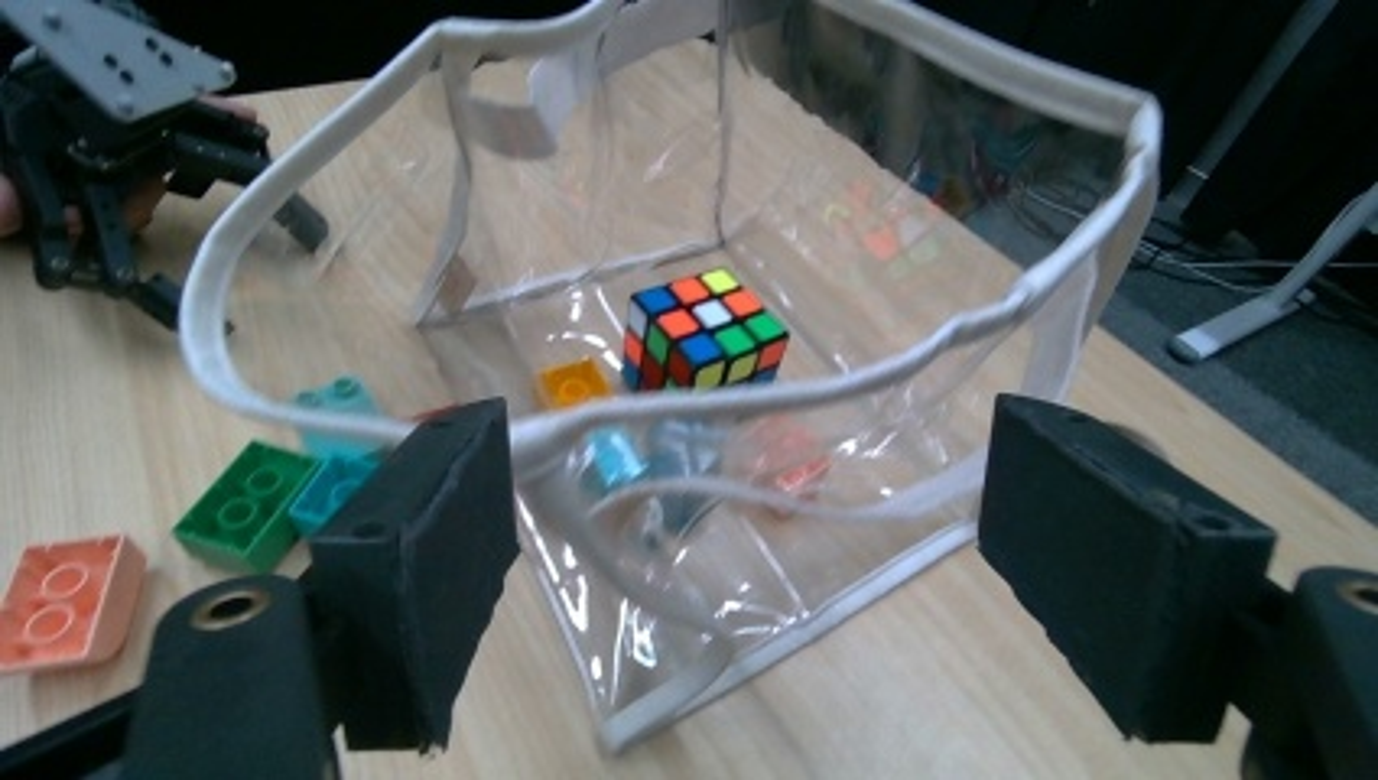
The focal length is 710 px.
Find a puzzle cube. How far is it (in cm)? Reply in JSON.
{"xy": [706, 339], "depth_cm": 32.0}
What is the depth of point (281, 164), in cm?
19.0
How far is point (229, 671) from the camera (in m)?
0.055
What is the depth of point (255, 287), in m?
0.388
